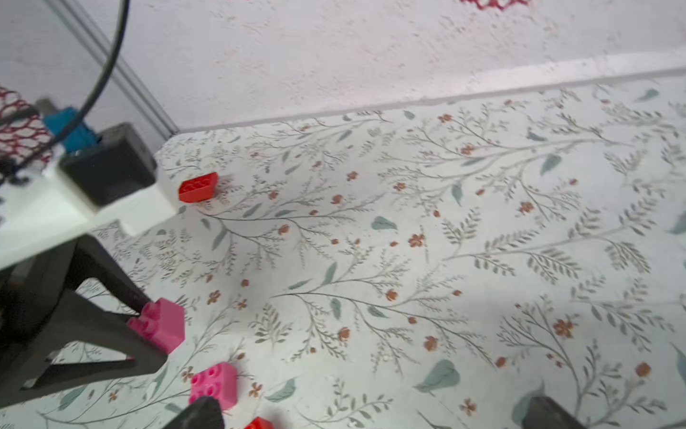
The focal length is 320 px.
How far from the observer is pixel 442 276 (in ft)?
0.917

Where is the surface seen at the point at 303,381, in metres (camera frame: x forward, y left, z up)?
(0.268, 0.032, -0.132)

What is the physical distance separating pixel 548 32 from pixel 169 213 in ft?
1.539

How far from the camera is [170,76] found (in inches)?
27.53

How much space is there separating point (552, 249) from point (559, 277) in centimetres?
2.6

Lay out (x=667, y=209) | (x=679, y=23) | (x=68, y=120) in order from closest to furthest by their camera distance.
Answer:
(x=68, y=120), (x=667, y=209), (x=679, y=23)

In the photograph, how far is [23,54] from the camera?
2.043 feet

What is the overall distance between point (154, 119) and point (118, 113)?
0.065 metres

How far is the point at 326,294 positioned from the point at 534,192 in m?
0.225

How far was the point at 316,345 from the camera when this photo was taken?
0.936ft

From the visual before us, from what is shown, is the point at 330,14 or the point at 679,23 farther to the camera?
the point at 330,14

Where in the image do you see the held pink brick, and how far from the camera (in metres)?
(161, 322), 0.228 metres

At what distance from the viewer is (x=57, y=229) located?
0.566ft

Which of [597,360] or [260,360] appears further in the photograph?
[260,360]

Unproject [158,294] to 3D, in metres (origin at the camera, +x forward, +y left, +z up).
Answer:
(0.418, 0.227, -0.094)

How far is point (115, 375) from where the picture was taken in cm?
20.8

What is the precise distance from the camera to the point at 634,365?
184mm

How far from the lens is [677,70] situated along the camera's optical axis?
13.88 inches
